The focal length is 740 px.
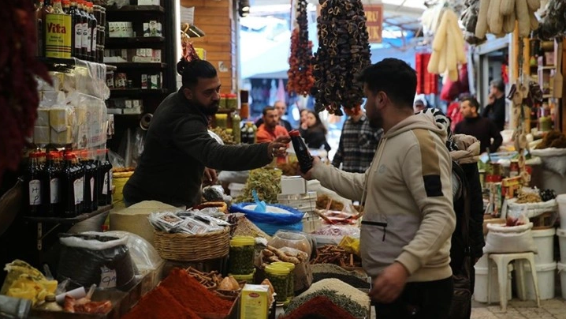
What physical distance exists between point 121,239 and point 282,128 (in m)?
8.04

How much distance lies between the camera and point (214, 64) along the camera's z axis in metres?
10.9

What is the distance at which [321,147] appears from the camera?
1227 centimetres

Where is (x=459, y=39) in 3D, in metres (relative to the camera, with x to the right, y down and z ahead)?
(2.64, -1.80, 11.02)

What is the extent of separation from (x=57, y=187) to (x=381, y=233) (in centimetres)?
149

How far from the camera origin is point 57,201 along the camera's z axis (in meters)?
3.37

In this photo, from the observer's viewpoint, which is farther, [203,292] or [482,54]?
[482,54]

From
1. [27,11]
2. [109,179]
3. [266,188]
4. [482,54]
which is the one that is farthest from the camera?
[482,54]

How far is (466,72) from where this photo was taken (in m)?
16.2

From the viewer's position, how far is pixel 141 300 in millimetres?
3085

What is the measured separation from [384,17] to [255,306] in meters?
13.2

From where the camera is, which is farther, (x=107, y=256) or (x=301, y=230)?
(x=301, y=230)

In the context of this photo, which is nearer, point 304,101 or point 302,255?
point 302,255

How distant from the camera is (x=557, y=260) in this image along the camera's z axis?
7.59 metres

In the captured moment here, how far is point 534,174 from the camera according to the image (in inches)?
331

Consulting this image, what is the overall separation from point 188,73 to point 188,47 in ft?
9.12

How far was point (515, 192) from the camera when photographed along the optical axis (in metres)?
7.67

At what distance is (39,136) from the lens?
3.47m

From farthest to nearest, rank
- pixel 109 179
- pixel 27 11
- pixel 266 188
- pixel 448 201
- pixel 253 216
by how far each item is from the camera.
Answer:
pixel 266 188, pixel 253 216, pixel 109 179, pixel 448 201, pixel 27 11

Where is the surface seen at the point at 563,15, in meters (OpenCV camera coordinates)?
(3.03, -1.55, 7.95)

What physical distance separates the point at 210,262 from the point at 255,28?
45.5ft

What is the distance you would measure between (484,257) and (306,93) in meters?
3.81

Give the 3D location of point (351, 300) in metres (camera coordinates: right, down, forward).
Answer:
(0.36, 0.74, 3.85)
